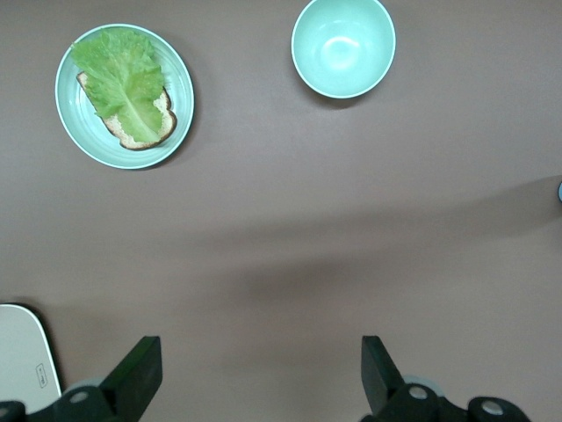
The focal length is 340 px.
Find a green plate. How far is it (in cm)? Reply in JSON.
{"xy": [86, 129], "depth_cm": 50.4}
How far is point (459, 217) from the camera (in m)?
0.526
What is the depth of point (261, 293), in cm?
55.5
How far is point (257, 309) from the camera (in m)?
0.560
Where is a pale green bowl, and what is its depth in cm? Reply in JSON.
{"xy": [344, 39], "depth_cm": 47.7}
